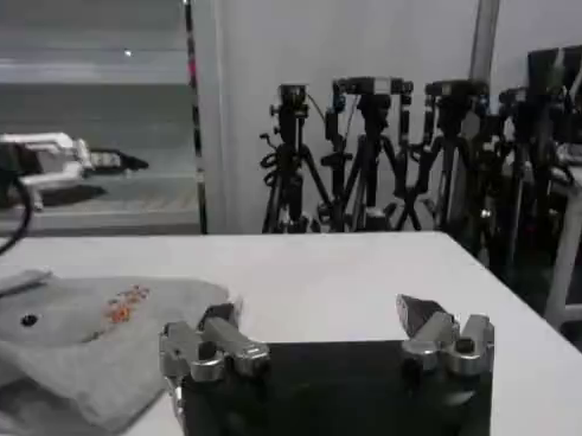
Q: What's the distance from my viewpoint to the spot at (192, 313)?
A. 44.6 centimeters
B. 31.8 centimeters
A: A.
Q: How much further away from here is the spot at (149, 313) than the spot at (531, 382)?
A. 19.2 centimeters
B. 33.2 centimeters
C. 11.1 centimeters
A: C.
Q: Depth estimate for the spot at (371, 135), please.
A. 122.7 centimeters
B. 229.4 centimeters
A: A.
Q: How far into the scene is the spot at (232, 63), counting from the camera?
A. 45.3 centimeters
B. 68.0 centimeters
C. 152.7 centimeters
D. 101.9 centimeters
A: C.
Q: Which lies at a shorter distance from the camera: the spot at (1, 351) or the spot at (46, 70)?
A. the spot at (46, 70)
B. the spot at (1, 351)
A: B.
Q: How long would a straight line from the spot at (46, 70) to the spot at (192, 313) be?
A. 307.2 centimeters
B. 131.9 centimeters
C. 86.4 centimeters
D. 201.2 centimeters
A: C.
